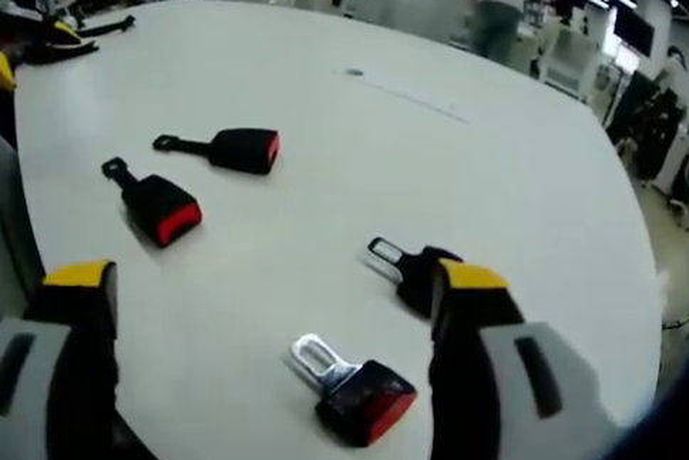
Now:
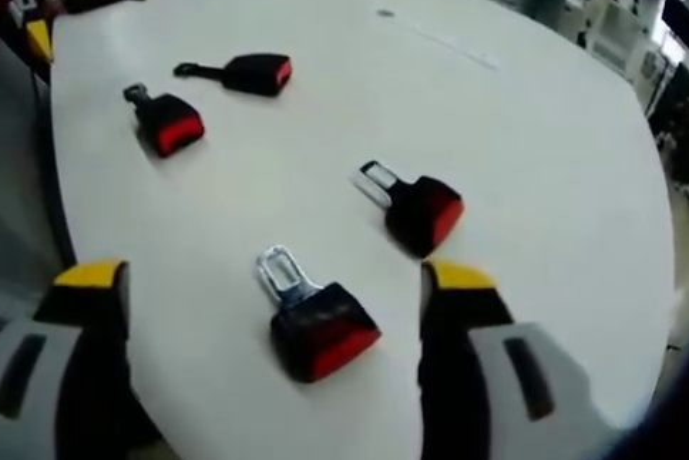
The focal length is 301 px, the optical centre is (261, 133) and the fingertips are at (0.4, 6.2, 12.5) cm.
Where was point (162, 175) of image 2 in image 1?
[164, 268]
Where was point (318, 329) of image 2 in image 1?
[367, 405]
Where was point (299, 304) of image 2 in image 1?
[343, 386]
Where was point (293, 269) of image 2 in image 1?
[327, 355]
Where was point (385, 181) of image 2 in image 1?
[392, 256]
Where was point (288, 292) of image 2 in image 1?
[326, 376]
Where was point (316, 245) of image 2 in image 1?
[339, 326]
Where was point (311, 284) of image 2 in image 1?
[346, 364]
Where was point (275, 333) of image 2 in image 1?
[322, 414]
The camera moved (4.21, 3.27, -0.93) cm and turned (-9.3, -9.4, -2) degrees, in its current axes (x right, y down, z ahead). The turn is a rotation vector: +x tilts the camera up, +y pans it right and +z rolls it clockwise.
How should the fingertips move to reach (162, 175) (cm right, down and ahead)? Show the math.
In image 1: (164, 268)
Lens distortion: too large to triangulate
Depth: about 25.3 cm
Right of the camera: about -8.7 cm
Down from the camera: about 3.8 cm
From the fingertips = (right, down, depth) - fingertips = (-8.7, 3.8, 25.3) - (0.4, 6.2, 12.5) = (-9.1, -2.4, 12.8) cm
If I closed now, would that point be between the fingertips? no
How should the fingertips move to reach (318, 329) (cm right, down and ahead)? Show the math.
In image 1: (367, 405)
Lens distortion: too large to triangulate
Depth: about 12.5 cm
Right of the camera: about 2.8 cm
Down from the camera: about 9.8 cm
From the fingertips = (right, down, depth) - fingertips = (2.8, 9.8, 12.5) - (0.4, 6.2, 12.5) = (2.4, 3.6, 0.0) cm
If I closed now, would that point be between the fingertips? no
